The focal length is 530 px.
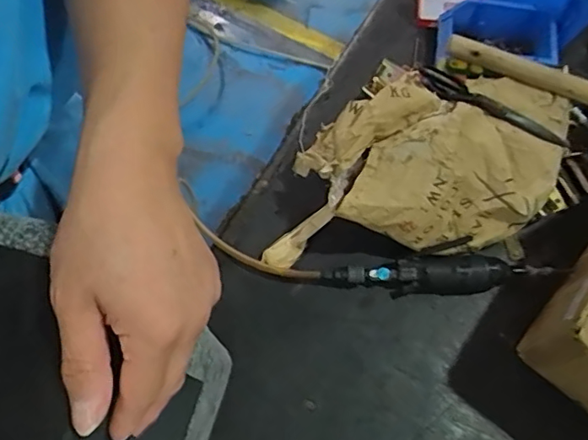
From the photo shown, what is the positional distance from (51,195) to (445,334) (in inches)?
21.15

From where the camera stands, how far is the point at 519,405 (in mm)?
686

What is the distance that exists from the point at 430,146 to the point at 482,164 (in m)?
0.08

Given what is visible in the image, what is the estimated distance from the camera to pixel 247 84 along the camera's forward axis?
1.34 meters

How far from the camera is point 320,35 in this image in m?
1.32

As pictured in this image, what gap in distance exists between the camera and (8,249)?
289 mm

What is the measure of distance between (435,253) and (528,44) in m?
0.33

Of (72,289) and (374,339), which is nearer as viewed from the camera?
(72,289)

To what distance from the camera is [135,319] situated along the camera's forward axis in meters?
0.25

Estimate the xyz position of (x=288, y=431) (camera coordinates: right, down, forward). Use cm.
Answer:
(-0.8, 27.4, 68.6)

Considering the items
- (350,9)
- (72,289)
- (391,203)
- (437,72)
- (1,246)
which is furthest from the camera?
(350,9)

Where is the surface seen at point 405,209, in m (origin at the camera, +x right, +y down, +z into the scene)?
(0.142, -0.013, 0.684)

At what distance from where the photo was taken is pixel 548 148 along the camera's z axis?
74.2 cm

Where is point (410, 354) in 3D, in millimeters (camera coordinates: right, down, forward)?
(157, 182, 720)

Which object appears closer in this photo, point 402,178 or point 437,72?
point 402,178

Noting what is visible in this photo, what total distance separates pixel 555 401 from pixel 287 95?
0.89m

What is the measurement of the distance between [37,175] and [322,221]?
1.496 feet

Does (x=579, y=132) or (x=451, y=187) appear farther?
(x=579, y=132)

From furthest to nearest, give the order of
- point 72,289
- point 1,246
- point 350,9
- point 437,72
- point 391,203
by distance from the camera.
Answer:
1. point 350,9
2. point 437,72
3. point 391,203
4. point 1,246
5. point 72,289

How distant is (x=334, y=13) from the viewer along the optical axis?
1332 millimetres

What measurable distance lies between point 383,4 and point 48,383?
31.99 inches

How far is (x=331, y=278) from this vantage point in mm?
740

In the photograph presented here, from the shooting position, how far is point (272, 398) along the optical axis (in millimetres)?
697
